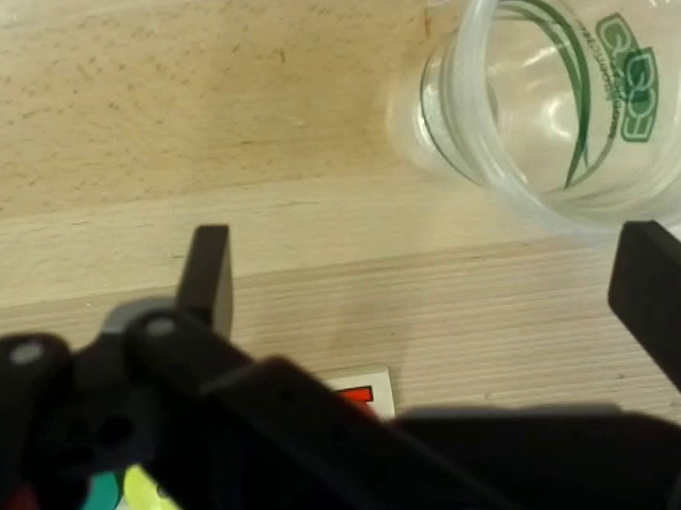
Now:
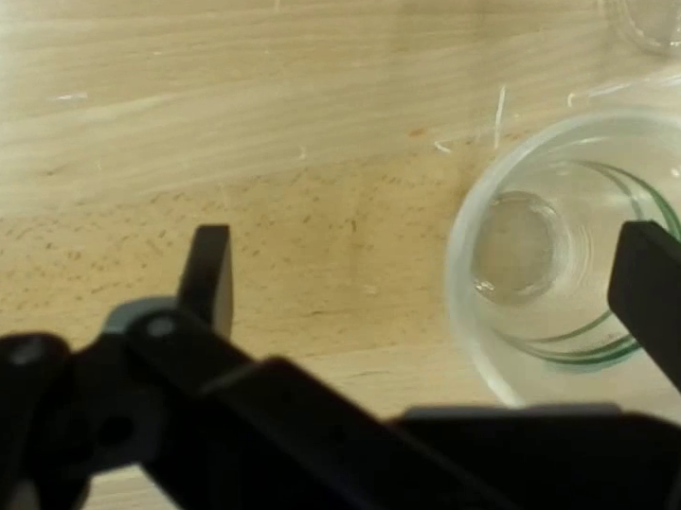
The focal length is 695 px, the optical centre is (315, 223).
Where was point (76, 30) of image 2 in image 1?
out of view
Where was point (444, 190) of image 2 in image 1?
[373, 22]
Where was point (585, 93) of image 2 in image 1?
out of view
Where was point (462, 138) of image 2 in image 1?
out of view
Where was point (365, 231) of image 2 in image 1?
[293, 62]
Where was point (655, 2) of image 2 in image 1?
out of view
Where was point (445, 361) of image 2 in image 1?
[367, 193]
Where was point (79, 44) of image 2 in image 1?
out of view
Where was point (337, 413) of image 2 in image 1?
on the gripper
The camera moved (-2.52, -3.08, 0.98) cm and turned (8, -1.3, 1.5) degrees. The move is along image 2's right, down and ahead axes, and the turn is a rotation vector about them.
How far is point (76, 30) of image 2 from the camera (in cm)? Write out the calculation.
Same point in image 1: out of view, so can't triangulate
Depth by eye: about 30.6 cm
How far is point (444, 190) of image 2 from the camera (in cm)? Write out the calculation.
Same point in image 1: (373, 22)
Lens distortion: small
Without the rotation = (373, 22) rotated by (-8, 1.3, -1.5) degrees = (383, 122)
Shift in y = 122 - 190 = -68 px
Pixels from centre = 122 - 223 = -101 px
Depth = (focal length * move down - pixels from centre * move ahead) / shift = (695 * (-3.08) - (-101) * 0.98) / (-68) = (-2140.6 - (-98.98)) / (-68) = -2041.62 / (-68) = 30.0 cm
